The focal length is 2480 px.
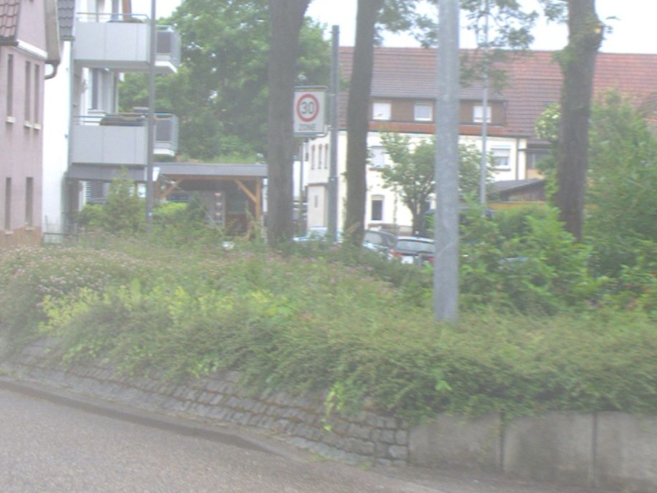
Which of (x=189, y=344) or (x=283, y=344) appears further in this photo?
(x=189, y=344)

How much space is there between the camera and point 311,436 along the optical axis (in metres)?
14.5

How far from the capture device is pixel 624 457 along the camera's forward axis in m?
13.5

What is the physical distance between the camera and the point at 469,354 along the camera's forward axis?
1357 cm

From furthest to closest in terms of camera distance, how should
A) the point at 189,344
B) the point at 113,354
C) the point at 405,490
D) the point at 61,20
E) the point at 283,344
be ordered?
1. the point at 61,20
2. the point at 113,354
3. the point at 189,344
4. the point at 283,344
5. the point at 405,490

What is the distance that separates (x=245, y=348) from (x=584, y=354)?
2574mm

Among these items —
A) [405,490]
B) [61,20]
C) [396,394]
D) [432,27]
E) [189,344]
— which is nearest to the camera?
[405,490]

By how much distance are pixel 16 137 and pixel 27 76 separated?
1604mm

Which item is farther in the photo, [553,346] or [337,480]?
[553,346]

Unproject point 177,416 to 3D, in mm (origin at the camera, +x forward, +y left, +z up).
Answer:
(15681, 954, -1065)

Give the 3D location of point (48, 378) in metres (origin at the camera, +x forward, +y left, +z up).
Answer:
(18.19, 2.06, -0.96)

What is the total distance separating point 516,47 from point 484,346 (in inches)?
641

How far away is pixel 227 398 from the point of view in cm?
1560

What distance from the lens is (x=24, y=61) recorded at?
50.8m

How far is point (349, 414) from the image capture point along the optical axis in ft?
47.0

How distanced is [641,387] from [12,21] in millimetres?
37536

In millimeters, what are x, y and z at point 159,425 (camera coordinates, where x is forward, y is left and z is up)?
(15739, 1073, -1129)

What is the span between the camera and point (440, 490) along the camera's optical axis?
1259 cm

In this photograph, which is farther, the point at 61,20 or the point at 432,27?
the point at 61,20

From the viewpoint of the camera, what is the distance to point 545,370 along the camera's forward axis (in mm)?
13503

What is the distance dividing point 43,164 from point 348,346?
40384mm

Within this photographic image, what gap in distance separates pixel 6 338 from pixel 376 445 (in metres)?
7.28

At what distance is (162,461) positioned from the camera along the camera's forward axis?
14401 millimetres
